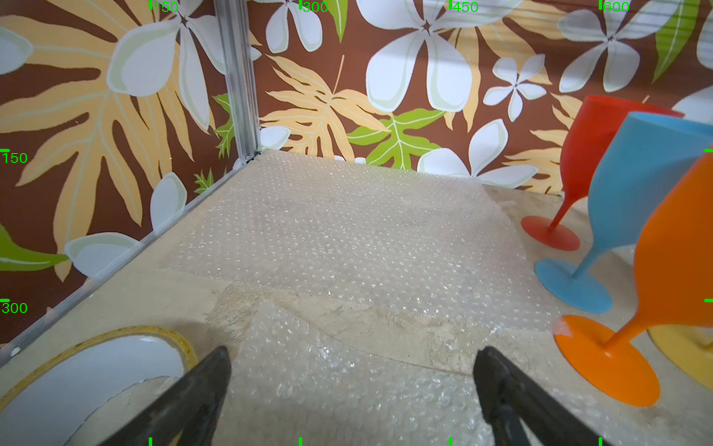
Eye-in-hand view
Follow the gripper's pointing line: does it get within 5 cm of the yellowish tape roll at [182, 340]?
no
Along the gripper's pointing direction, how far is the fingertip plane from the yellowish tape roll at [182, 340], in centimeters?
about 3.8 cm
